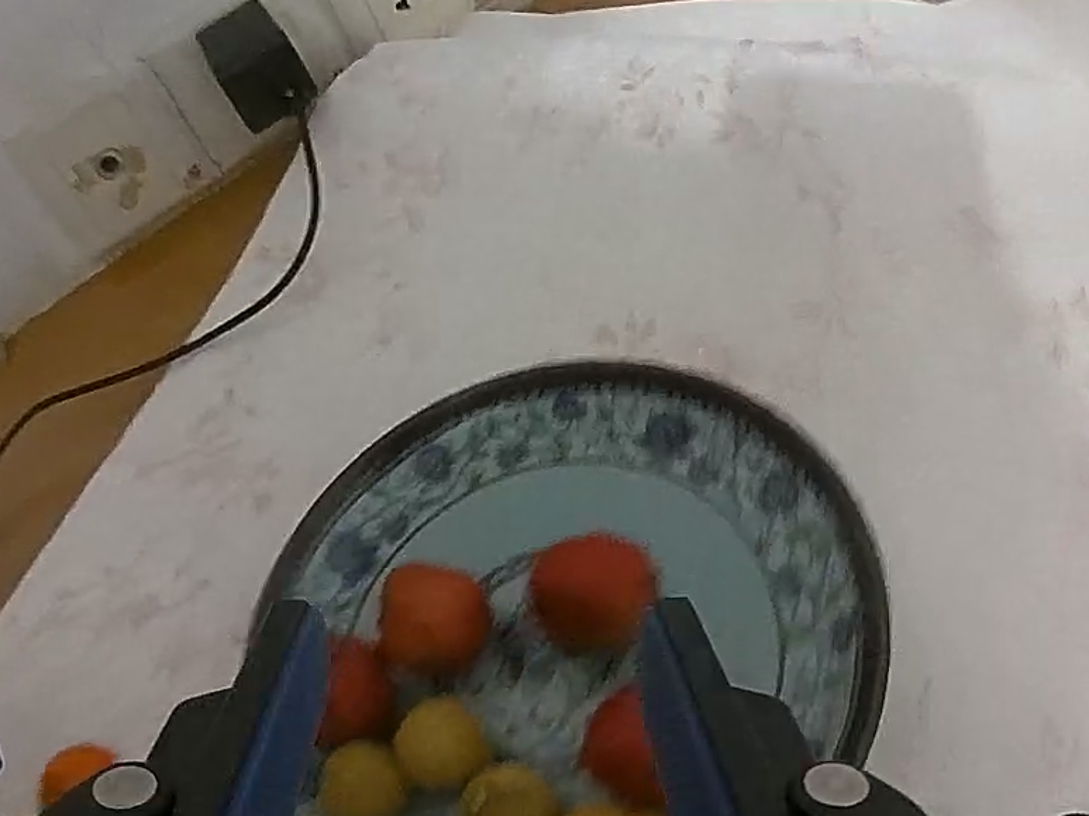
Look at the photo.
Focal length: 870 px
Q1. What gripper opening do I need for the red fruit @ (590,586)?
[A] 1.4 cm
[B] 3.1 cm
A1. B

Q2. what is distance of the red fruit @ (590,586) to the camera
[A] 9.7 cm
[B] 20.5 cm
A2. B

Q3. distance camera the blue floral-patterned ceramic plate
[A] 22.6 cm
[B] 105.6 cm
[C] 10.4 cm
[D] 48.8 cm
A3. A

